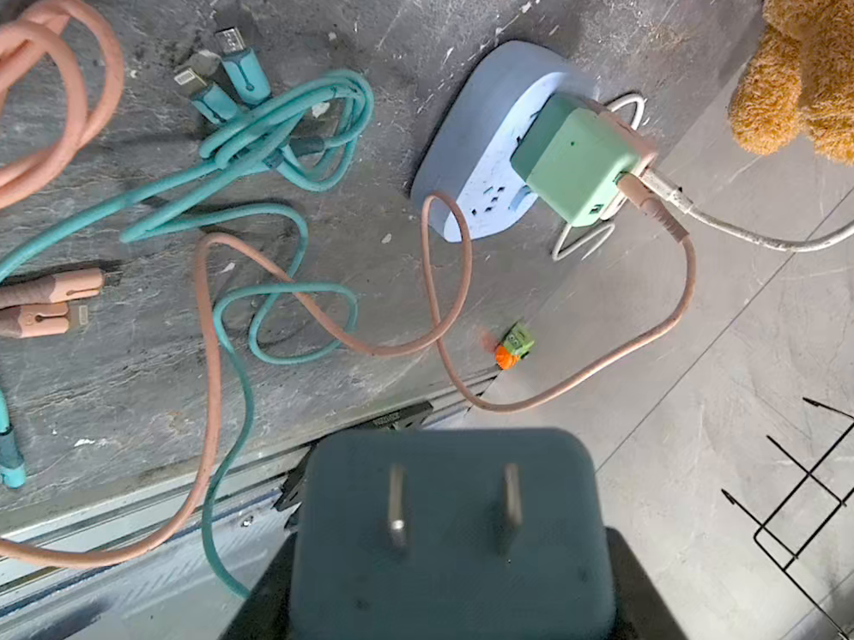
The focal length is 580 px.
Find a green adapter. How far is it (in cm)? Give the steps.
Position in the image: (578, 151)
Edge pixels: (542, 199), (612, 115)
Size in the image = sqrt((612 - 542)**2 + (199 - 115)**2) = 109 px
Real size ~ 4.7 cm
Distance = focal length * real size / size in the image = 580 * 4.7 / 109 = 25.0 cm
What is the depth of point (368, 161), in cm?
25.2
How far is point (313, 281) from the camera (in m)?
0.279
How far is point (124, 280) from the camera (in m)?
0.193
